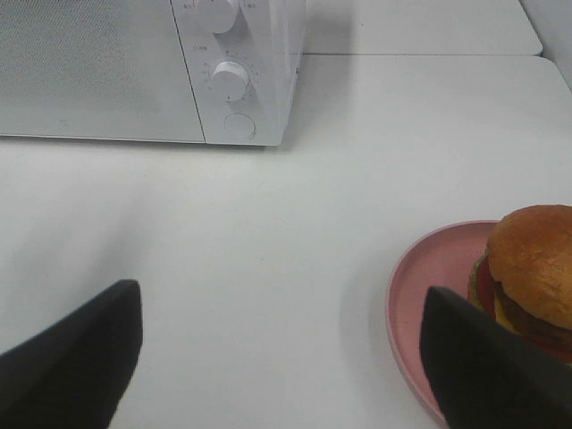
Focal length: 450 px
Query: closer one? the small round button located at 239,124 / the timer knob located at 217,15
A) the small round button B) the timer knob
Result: B
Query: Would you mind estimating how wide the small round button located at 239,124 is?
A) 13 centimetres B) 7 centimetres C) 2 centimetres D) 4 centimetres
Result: D
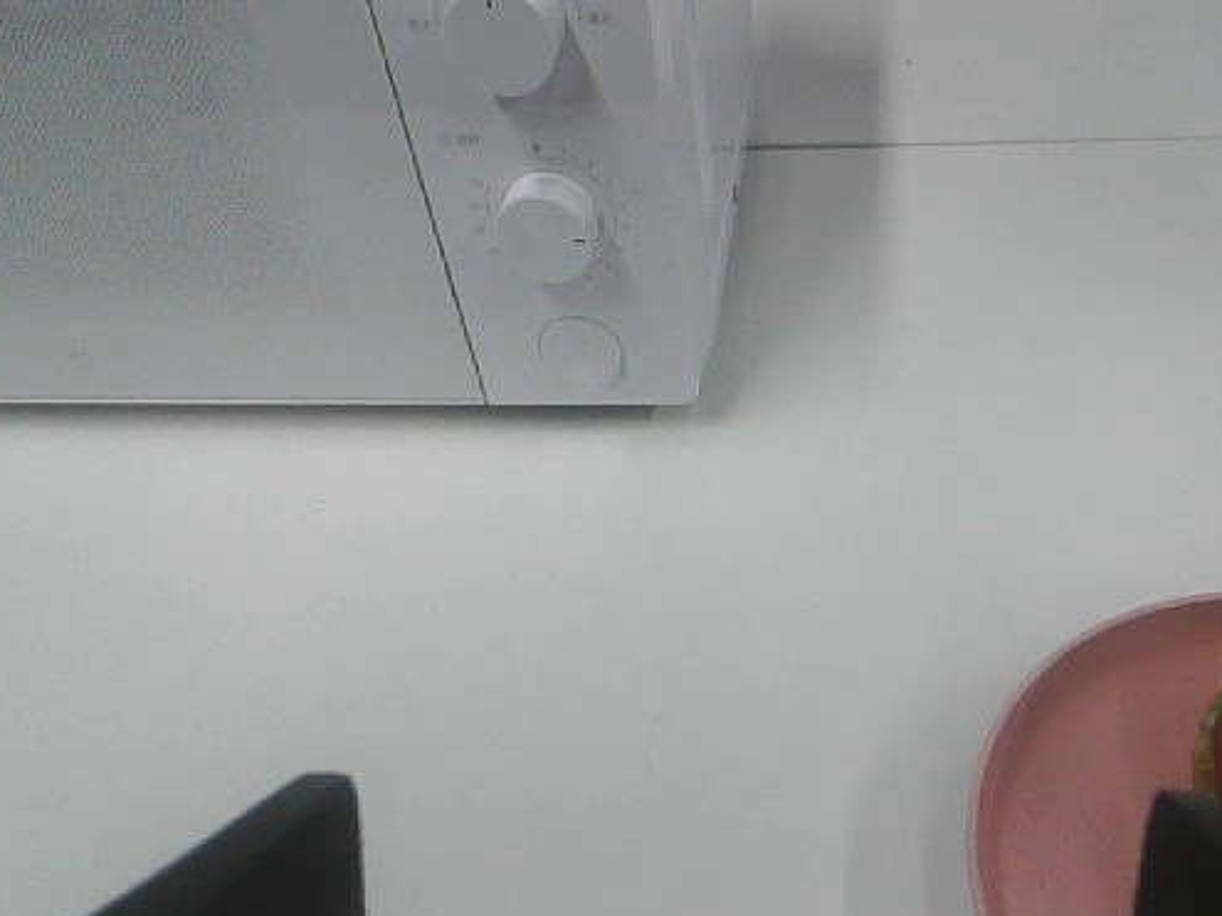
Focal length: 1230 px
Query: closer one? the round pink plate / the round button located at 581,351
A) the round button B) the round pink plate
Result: B
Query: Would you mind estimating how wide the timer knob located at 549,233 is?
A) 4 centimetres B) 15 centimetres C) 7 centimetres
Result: A
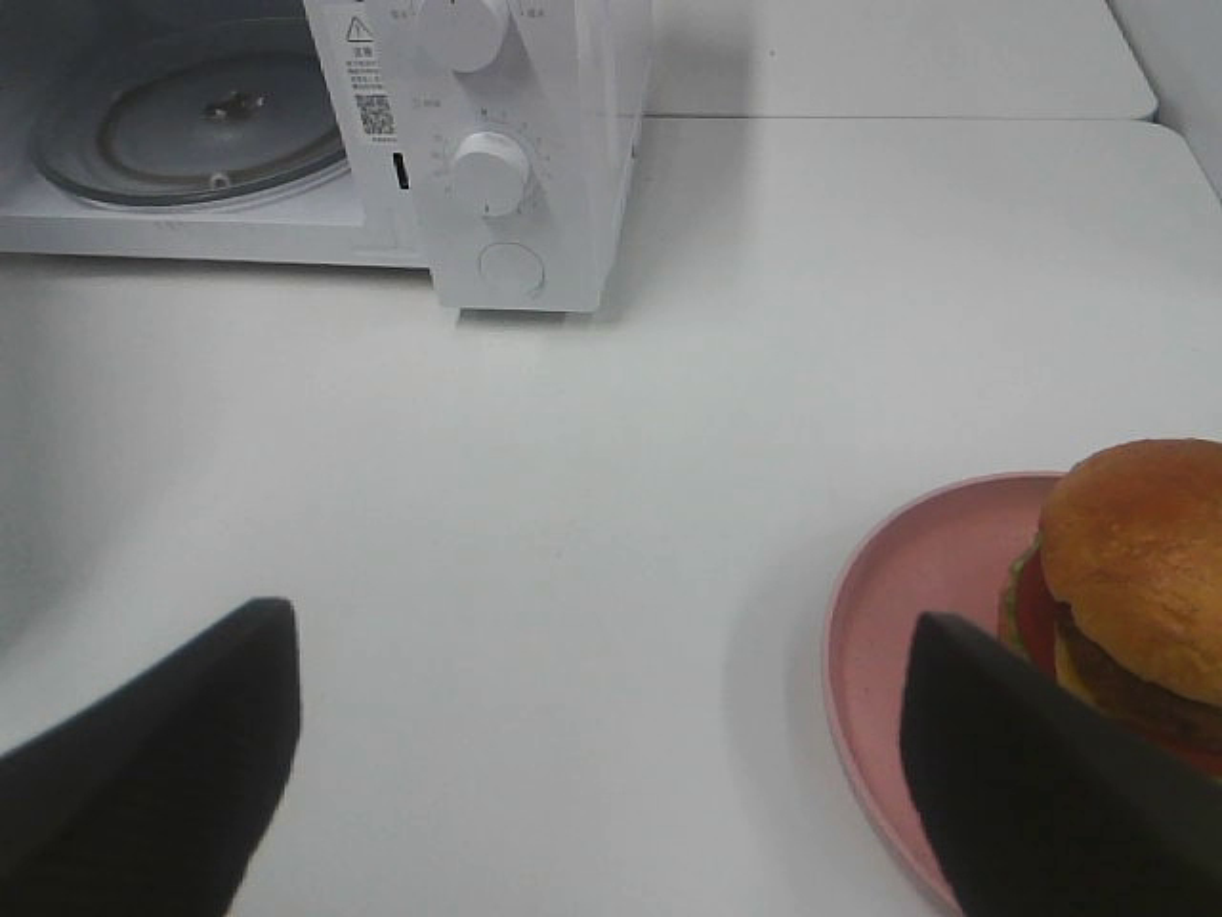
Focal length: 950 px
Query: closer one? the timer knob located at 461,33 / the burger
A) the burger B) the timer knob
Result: A
